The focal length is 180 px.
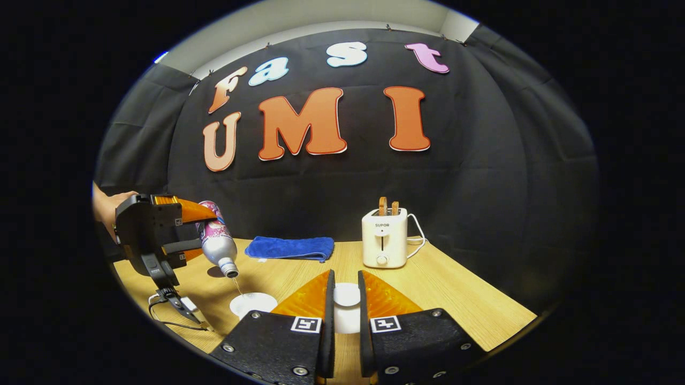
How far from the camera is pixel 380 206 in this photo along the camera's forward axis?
0.505m

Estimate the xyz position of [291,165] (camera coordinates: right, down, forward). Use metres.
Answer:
(-0.201, -0.137, 0.627)

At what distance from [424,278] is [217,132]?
1.069 meters

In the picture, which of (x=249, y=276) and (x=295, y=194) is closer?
(x=249, y=276)

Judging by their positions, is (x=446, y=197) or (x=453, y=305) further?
(x=446, y=197)

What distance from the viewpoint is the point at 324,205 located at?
2.118ft

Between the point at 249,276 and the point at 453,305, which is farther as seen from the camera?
the point at 249,276

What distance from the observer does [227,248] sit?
0.233 meters

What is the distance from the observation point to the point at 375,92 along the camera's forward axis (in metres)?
0.539

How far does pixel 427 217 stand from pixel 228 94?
3.988ft

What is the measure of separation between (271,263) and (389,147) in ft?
2.013

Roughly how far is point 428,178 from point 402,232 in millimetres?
299

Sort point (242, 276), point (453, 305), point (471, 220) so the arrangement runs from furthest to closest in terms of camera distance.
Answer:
point (471, 220) → point (242, 276) → point (453, 305)

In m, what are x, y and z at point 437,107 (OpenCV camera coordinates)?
(0.368, -0.398, 0.505)

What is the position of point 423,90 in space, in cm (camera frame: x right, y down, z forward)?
(32.3, -49.0, 50.3)

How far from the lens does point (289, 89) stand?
22.76 inches

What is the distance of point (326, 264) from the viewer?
1.612ft

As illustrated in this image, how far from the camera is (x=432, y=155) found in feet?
1.806

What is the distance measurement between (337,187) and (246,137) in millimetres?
481

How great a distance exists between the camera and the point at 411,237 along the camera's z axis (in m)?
0.637

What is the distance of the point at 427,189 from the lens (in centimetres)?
58.3

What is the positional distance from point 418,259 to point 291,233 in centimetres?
50.6

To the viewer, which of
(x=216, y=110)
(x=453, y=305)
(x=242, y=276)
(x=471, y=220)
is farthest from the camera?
(x=216, y=110)
